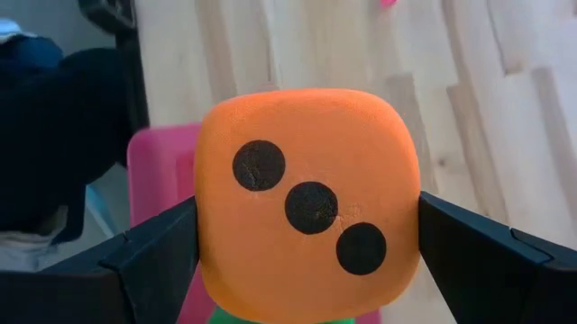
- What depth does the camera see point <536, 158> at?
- It's roughly 0.278 meters from the lens.
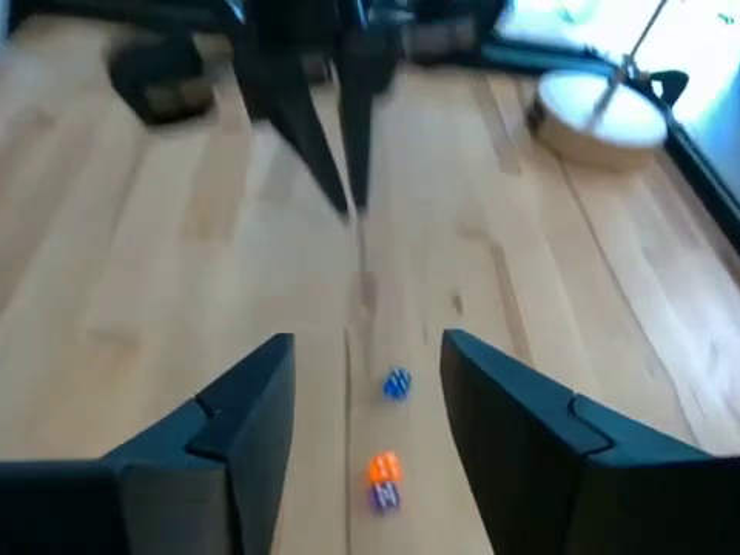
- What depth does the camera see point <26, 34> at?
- It's roughly 0.517 meters from the lens.
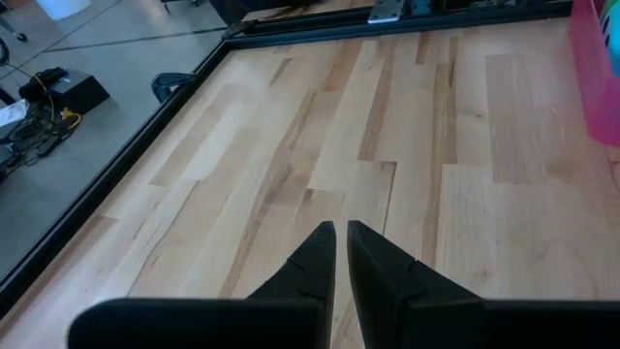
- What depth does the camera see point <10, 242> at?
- It's roughly 1.870 meters from the lens.
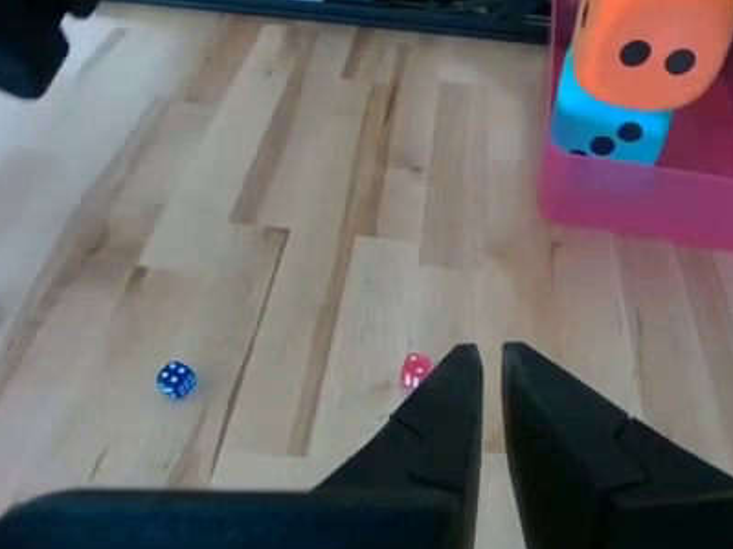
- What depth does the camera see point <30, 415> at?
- It's roughly 0.326 meters from the lens.
